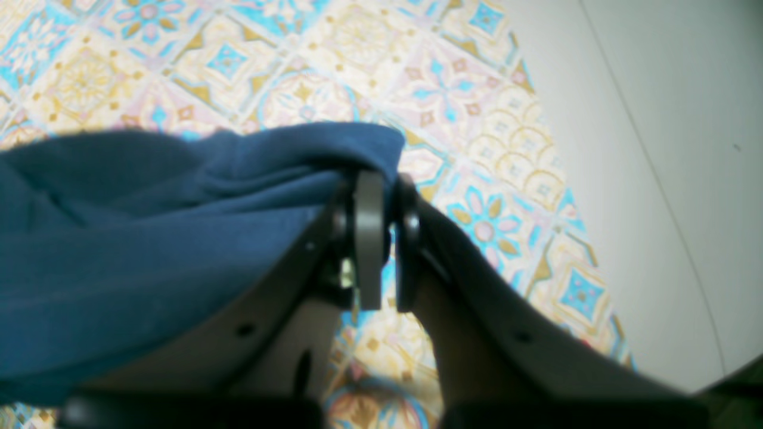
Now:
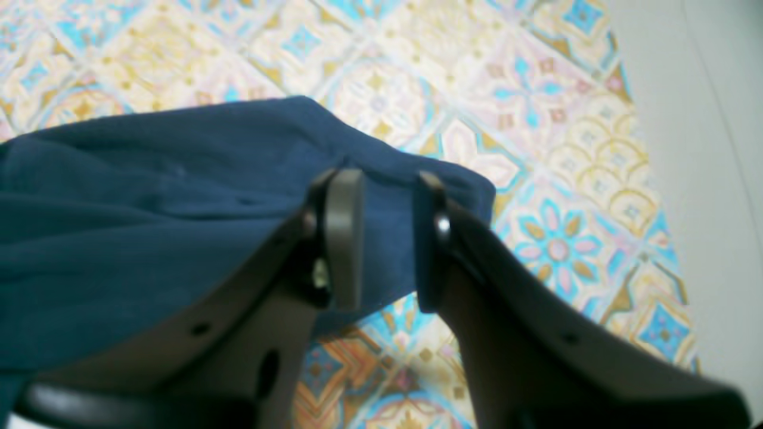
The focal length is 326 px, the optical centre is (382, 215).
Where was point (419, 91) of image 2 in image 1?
[345, 97]
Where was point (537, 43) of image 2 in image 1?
[449, 46]
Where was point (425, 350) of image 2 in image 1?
[372, 340]
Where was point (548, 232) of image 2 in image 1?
[473, 216]
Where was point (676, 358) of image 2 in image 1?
[594, 317]
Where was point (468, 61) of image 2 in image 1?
[388, 66]
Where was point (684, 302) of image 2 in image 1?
[595, 265]
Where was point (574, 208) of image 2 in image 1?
[495, 192]
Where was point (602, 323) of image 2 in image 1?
[528, 294]
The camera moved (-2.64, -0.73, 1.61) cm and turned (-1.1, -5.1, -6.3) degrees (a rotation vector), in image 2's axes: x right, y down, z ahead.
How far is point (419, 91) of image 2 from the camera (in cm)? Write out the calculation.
Match in image 1: (345, 97)
Lens distortion: small
Without the rotation = (345, 97) rotated by (1.1, 5.1, 6.3) degrees = (387, 89)
Shift in x = 387 - 419 = -32 px
Pixels from centre = 387 - 382 = 5 px
Depth = (focal length · move right - pixels from centre · move ahead) / shift = (326 · (-2.64) - 5 · 1.61) / (-32) = (-860.64 - 8.05) / (-32) = -868.69 / (-32) = 27.1 cm
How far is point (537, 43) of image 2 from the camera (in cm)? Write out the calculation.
Match in image 1: (449, 46)
Lens distortion: small
Without the rotation = (449, 46) rotated by (1.1, 5.1, 6.3) degrees = (500, 44)
Shift in x = 500 - 537 = -37 px
Pixels from centre = 500 - 382 = 118 px
Depth = (focal length · move right - pixels from centre · move ahead) / shift = (326 · (-2.64) - 118 · 1.61) / (-37) = (-860.64 - 189.98) / (-37) = -1050.62 / (-37) = 28.4 cm
